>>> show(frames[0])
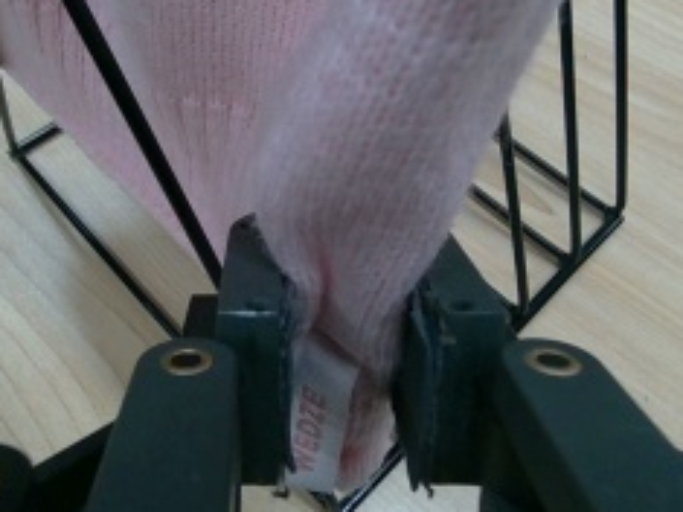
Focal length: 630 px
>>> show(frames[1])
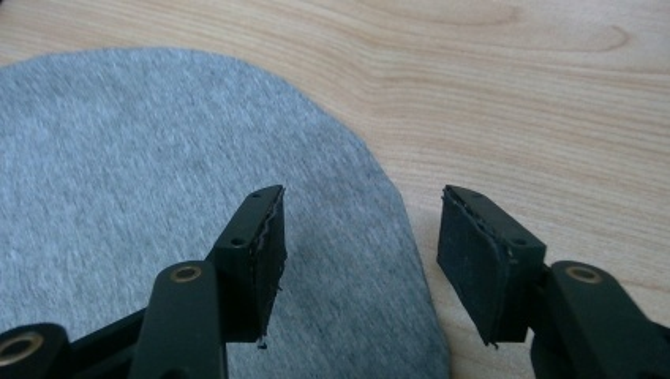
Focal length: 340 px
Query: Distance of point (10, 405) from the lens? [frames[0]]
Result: 201 mm
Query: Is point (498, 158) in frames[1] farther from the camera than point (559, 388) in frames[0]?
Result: yes
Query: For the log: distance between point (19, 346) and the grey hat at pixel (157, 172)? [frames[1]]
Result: 84 mm
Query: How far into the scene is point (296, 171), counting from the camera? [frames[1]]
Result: 121 mm
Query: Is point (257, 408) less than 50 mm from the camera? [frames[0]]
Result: no
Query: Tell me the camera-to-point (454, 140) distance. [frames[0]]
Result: 70 mm
